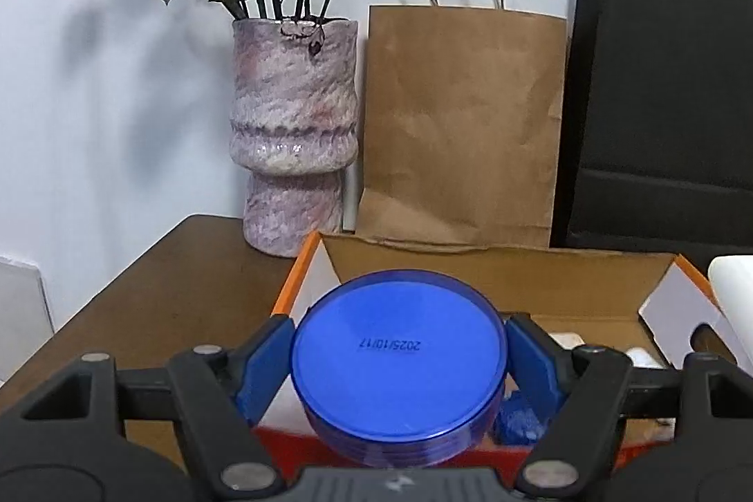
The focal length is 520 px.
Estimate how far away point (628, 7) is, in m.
0.43
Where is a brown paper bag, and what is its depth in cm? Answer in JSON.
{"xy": [464, 88], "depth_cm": 50.9}
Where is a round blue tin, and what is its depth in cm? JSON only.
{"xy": [398, 357], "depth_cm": 14.1}
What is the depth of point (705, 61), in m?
0.43
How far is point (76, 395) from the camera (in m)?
0.08
